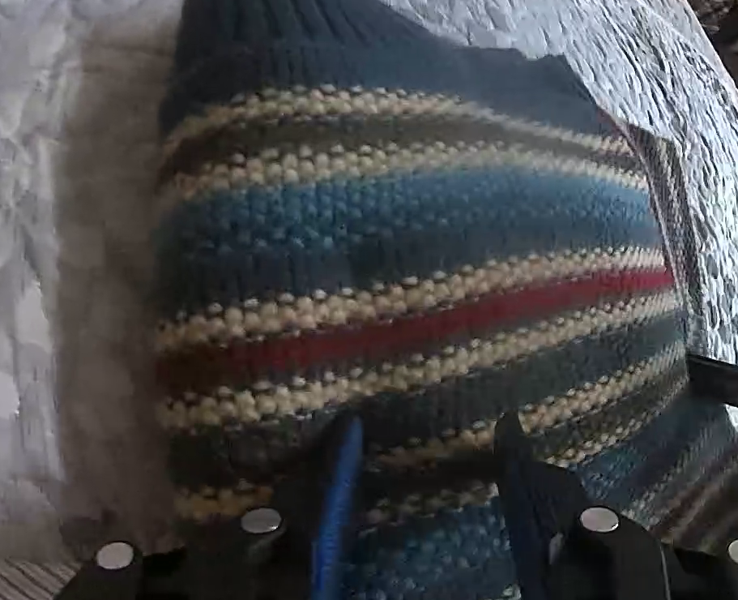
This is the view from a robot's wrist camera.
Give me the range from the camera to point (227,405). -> 101 millimeters
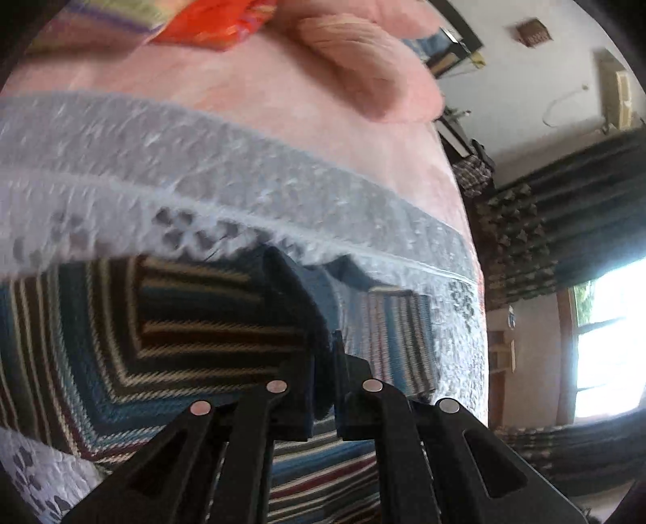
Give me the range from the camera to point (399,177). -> 531 millimeters
